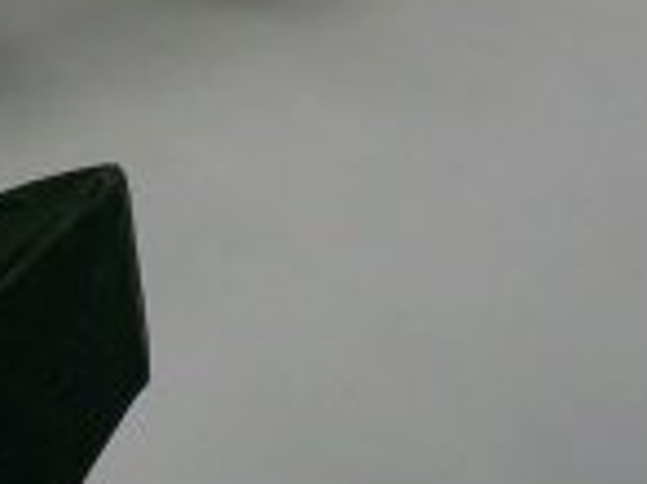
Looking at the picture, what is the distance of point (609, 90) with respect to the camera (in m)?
0.247

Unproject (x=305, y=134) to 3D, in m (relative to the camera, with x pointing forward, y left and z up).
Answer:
(0.269, 0.004, 0.030)

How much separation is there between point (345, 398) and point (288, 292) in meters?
0.036

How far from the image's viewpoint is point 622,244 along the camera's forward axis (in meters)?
0.205

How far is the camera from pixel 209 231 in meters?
0.249

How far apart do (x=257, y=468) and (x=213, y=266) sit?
6.1cm

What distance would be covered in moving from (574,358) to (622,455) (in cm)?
2.4

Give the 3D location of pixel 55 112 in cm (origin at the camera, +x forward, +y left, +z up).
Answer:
(31.0, 7.9, 4.0)

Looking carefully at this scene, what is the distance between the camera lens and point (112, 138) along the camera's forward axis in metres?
0.293

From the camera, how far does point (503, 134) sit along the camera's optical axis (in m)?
0.246

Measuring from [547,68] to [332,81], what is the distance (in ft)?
0.212

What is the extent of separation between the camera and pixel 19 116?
314mm

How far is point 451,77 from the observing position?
10.67 inches

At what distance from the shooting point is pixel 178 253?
24.5 centimetres

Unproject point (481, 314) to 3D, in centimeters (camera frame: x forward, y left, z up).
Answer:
(20.2, -3.4, -1.5)

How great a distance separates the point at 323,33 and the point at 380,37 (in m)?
0.020

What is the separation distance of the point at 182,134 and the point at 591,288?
0.443ft

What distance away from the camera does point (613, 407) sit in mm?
176
